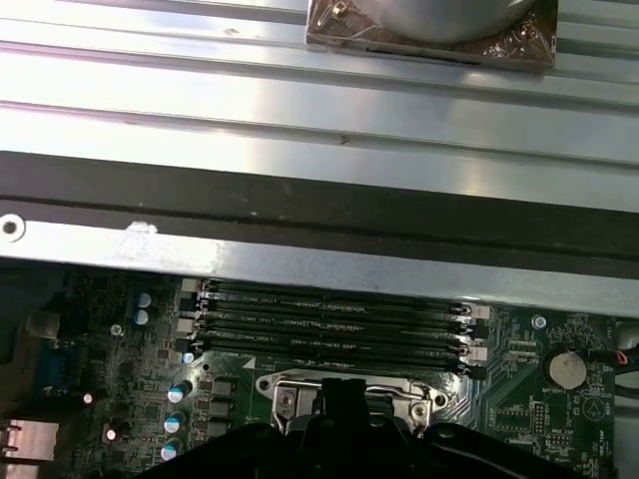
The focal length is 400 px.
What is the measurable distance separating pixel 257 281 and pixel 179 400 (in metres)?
0.163

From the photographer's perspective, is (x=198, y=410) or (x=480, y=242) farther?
(x=198, y=410)

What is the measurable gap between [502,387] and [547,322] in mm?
44

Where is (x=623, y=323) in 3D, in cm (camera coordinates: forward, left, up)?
(23.2, -18.1, -4.7)

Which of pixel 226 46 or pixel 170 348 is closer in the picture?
pixel 170 348

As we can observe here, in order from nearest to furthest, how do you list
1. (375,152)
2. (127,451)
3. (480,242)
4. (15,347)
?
(480,242) < (15,347) < (127,451) < (375,152)

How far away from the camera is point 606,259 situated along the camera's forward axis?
2.74 inches

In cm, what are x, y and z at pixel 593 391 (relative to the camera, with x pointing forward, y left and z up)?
(21.3, -15.0, -8.0)

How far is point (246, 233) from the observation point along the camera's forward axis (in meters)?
0.069

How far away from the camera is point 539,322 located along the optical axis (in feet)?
0.708

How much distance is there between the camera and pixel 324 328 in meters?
0.213

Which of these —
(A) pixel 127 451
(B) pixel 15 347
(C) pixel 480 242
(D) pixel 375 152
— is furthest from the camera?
(D) pixel 375 152

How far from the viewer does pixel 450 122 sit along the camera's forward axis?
0.253 metres

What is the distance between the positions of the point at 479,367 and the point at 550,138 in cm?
15.8

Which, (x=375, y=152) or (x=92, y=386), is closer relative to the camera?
(x=92, y=386)

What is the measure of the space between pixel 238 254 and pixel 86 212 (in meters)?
0.028

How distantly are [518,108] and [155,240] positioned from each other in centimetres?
26.1

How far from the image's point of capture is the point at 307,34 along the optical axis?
248 mm

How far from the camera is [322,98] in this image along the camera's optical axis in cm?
25.3

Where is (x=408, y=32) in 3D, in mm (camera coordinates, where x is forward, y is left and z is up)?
(243, -57, 131)

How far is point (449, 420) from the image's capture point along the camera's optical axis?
0.691 ft

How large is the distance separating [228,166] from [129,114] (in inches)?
2.78

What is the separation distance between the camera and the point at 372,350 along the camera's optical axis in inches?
8.34
